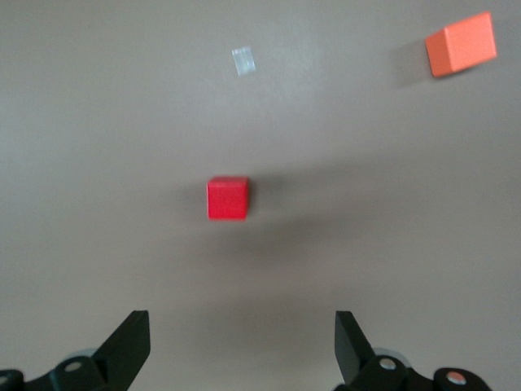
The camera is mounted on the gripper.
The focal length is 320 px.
1. Check which is nearer my gripper tips — the red block located at <226, 191> or the orange cube located at <464, 45>.
red block
